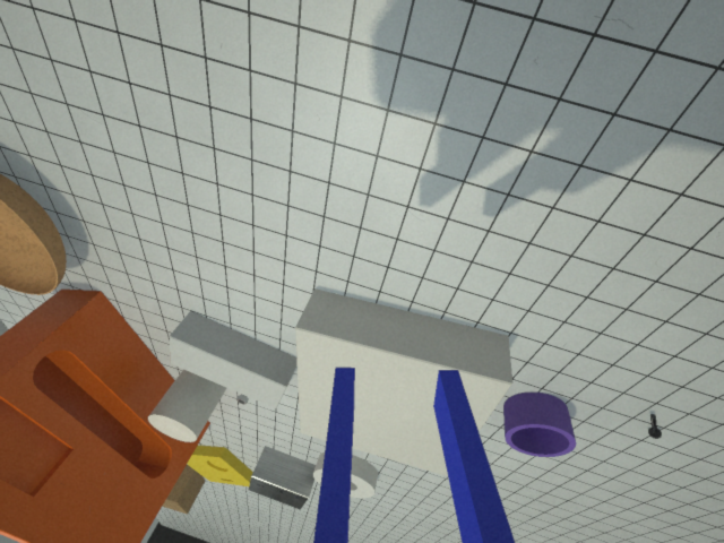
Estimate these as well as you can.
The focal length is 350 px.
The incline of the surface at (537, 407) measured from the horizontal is 89 degrees.
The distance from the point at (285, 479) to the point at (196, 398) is 0.178m.
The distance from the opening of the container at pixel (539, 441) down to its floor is 0.021m.
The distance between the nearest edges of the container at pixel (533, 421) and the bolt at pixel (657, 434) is 0.046m.
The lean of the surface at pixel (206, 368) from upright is 90 degrees.
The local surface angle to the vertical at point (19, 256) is 54 degrees.
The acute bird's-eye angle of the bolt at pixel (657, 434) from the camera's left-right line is 62 degrees.
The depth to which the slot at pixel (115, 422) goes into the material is 0.039m.
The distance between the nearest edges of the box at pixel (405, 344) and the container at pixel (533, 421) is 0.022m.
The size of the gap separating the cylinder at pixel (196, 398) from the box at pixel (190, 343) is 0.025m.
